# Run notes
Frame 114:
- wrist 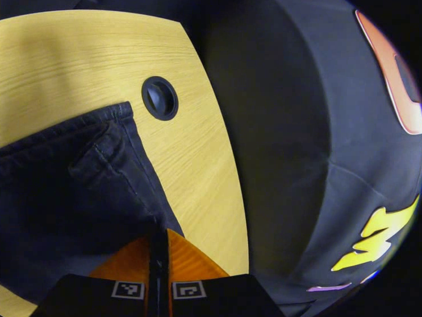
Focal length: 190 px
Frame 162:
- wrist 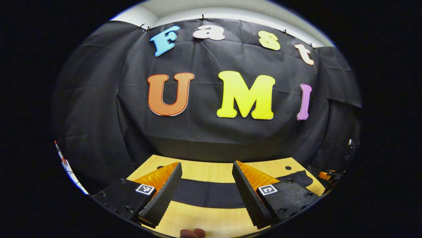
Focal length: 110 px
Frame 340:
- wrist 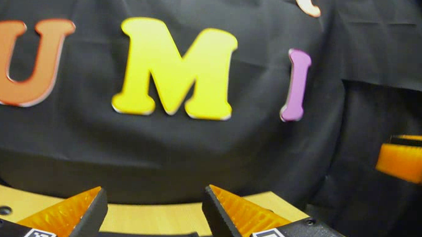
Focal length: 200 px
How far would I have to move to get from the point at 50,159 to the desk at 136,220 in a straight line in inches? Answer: 11.3 inches.
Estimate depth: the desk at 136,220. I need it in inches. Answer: 17.1 inches.
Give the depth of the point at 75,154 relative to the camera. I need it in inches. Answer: 14.6 inches.
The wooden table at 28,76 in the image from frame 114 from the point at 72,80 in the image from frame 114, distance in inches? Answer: 1.4 inches.
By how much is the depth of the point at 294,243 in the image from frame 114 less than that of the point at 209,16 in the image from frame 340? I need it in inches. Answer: 2.8 inches.
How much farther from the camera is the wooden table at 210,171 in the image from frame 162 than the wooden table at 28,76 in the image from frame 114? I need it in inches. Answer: 19.0 inches.
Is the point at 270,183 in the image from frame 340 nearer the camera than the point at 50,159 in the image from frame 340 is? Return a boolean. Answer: False
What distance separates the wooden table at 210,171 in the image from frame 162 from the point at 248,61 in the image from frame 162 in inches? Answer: 30.0 inches.
